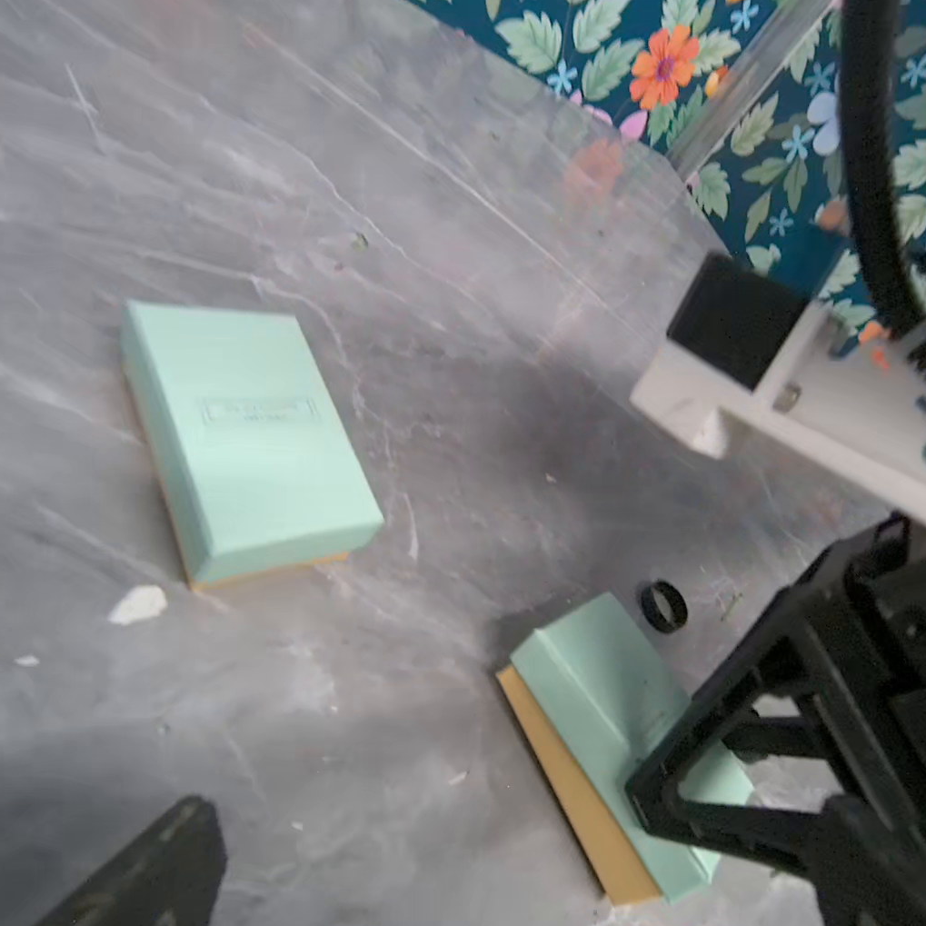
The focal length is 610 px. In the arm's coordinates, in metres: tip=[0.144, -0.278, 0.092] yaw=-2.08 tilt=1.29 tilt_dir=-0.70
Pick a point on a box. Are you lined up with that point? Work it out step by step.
Box: pixel (263, 479)
Where the gripper would land if lowered vertically: (326, 924)
Error right in the image ≈ -0.049 m
Error up in the image ≈ 0.086 m
Image right, in the arm's axes = (cos(yaw), sin(yaw)) = (cos(-2.08), sin(-2.08)) = (-0.487, -0.873)
Image up, in the arm's axes = (-sin(yaw), cos(yaw)) = (0.873, -0.487)
Move = error right * image right + error up * image up = -0.049 * (-0.487, -0.873) + 0.086 * (0.873, -0.487) = (0.099, 0.001) m
Target = tip + move = (0.144, -0.278) + (0.099, 0.001) = (0.243, -0.277) m
Length of the move = sqrt(0.099^2 + 0.001^2) = 0.099 m
Lined up (within 0.02 m)? 0.099 >= 0.02, so no
